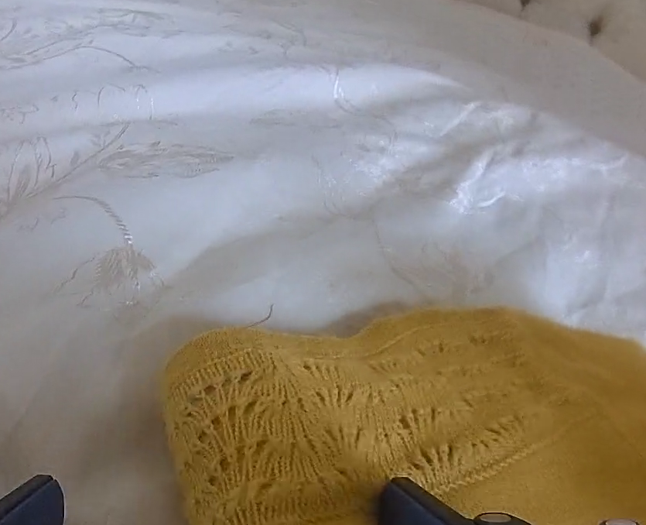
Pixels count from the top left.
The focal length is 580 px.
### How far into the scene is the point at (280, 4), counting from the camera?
Its depth is about 29.2in.

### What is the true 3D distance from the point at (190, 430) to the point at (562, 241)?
I'd say 12.7in.

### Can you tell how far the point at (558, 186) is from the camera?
It's about 17.6in away.

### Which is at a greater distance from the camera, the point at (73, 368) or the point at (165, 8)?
The point at (165, 8), by depth.

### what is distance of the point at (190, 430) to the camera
It's about 5.8in away.

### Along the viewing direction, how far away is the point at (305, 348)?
Approximately 6.9in.

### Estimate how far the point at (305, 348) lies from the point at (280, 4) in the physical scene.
It comes to 26.9in.

